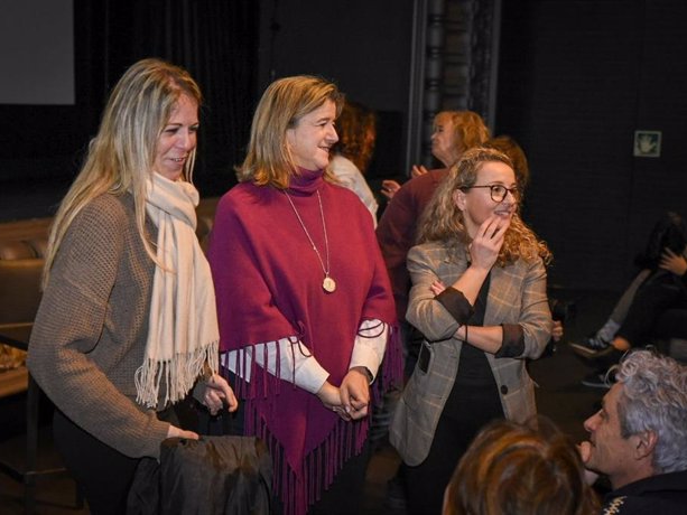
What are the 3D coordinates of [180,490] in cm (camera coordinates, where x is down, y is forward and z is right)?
(42, 173, -29)

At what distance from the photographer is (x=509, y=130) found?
26.1ft

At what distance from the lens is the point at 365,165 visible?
425 centimetres

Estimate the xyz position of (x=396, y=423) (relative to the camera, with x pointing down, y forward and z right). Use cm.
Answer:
(44, 255, 14)

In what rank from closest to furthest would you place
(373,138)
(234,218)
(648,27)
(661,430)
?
1. (661,430)
2. (234,218)
3. (373,138)
4. (648,27)

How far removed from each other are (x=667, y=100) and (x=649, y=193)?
0.74m

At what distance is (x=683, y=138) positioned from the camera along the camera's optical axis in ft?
24.8

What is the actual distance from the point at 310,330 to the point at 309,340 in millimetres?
25

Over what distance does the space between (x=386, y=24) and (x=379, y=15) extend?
12 centimetres

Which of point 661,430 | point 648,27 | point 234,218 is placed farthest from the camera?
point 648,27

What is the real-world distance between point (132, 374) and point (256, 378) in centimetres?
44

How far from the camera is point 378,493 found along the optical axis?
3695 millimetres

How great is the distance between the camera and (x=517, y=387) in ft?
8.04

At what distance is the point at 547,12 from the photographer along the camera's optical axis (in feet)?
25.7

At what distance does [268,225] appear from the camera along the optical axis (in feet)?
7.52

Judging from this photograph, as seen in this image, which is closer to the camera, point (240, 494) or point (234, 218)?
point (240, 494)

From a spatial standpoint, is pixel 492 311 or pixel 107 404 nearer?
pixel 107 404

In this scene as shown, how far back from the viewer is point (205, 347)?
2112 millimetres

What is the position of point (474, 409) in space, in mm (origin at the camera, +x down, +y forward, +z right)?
(384, 2430, 331)

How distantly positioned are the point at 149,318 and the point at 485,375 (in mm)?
942

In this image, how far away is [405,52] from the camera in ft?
23.1

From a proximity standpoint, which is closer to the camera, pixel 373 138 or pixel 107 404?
pixel 107 404

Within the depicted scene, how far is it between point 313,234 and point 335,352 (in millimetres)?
292
